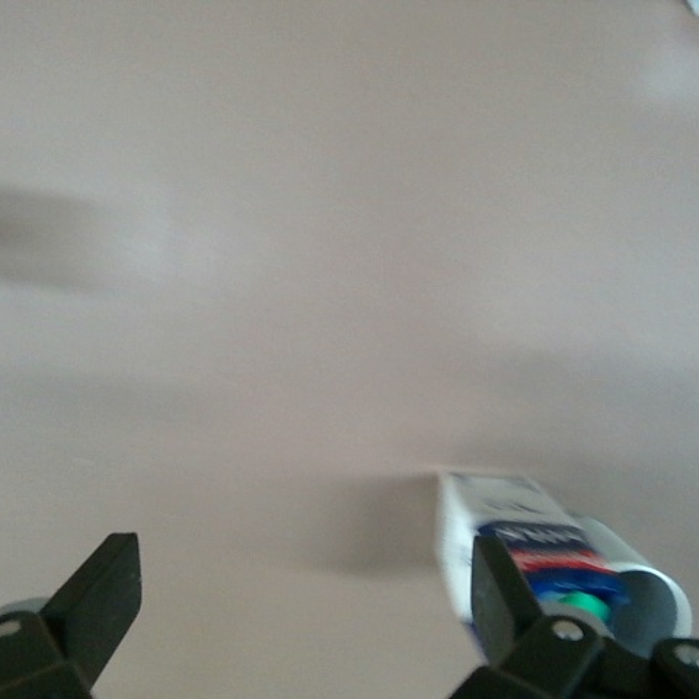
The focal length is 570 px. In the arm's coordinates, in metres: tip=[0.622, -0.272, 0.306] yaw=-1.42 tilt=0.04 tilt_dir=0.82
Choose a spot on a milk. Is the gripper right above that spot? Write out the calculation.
Milk: pixel (542, 543)
Where the gripper would land: (338, 409)
Gap right in the picture ≈ 0.127 m
Gap up in the picture ≈ -0.066 m
Picture right, in the arm's axes = (cos(yaw), sin(yaw)) = (cos(-1.42), sin(-1.42)) = (0.150, -0.989)
Picture up, in the arm's axes = (-sin(yaw), cos(yaw)) = (0.989, 0.150)
Move = gap right × picture right + gap up × picture up = 0.127 × (0.150, -0.989) + (-0.066) × (0.989, 0.150) = (-0.046, -0.136) m
Goal = tip + move = (0.622, -0.272) + (-0.046, -0.136) = (0.576, -0.408) m
Length of the move = √((-0.046)² + (-0.136)²) = 0.144 m
Lined up (within 0.02 m)? 0.144 ≥ 0.02, so no
